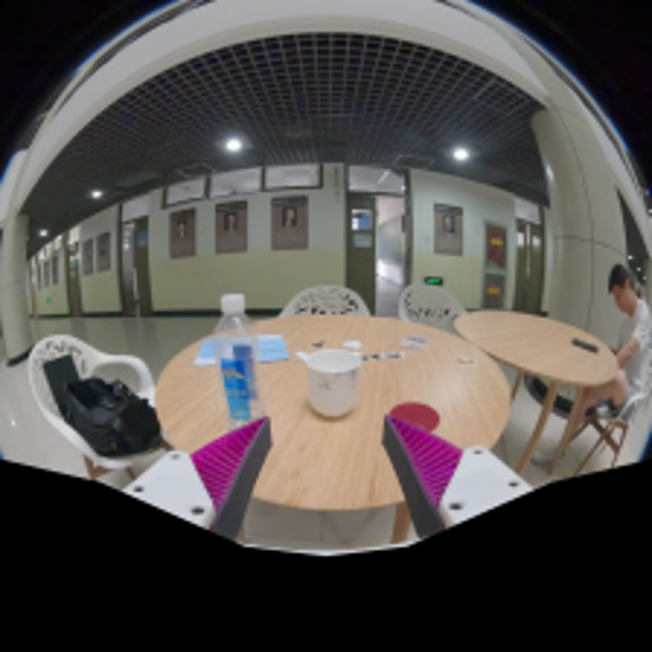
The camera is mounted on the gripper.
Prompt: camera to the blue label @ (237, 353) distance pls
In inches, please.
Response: 12.6in

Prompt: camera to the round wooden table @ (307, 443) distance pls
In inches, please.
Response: 14.2in

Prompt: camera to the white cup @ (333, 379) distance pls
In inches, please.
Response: 15.5in

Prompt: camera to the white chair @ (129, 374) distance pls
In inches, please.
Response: 79.7in

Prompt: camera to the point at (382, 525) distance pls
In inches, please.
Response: 38.8in

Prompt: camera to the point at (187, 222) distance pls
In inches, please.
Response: 153.1in

